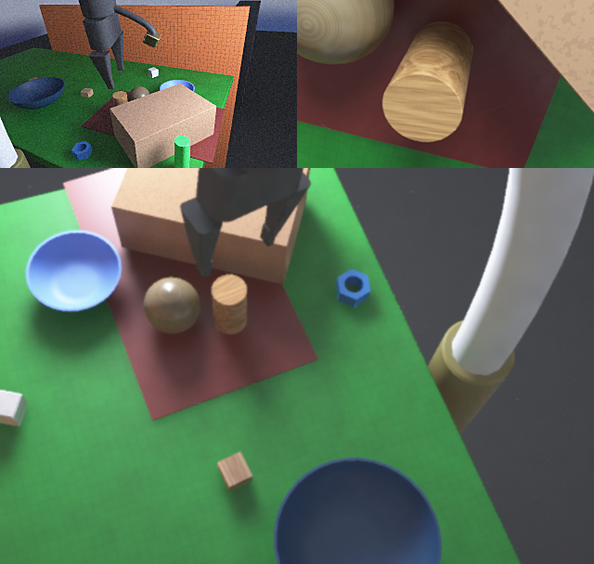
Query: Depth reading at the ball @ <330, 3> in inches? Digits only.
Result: 7.2
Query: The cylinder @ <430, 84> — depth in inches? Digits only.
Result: 7.2
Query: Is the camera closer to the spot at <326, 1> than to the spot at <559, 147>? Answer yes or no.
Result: yes
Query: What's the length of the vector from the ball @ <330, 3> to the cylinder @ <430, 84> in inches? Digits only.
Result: 2.4
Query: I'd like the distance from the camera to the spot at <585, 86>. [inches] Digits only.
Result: 6.3
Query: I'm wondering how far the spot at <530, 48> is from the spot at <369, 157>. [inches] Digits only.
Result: 6.2
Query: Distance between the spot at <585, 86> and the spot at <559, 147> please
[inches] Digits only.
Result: 5.3
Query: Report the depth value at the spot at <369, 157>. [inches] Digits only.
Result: 12.3
